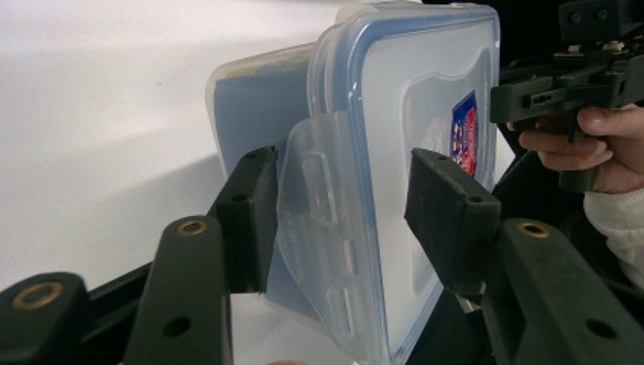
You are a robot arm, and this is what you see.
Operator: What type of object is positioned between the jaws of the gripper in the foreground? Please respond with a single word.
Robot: Container
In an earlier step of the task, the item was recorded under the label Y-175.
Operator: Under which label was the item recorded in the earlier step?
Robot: Y-175
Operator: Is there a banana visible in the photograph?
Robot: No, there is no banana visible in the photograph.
Operator: What distance separates the spot at (309, 335) from the camera (centimetres)?
Robot: The distance between the camera and the spot at (309, 335) comes out to 16.9 cm.
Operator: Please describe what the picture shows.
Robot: A translucent plastic container with a lid sits between the dark jaws of a gripper above a white surface, while a person's hand holds another dark device at the right.
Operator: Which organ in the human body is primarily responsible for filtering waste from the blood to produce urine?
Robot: The kidney
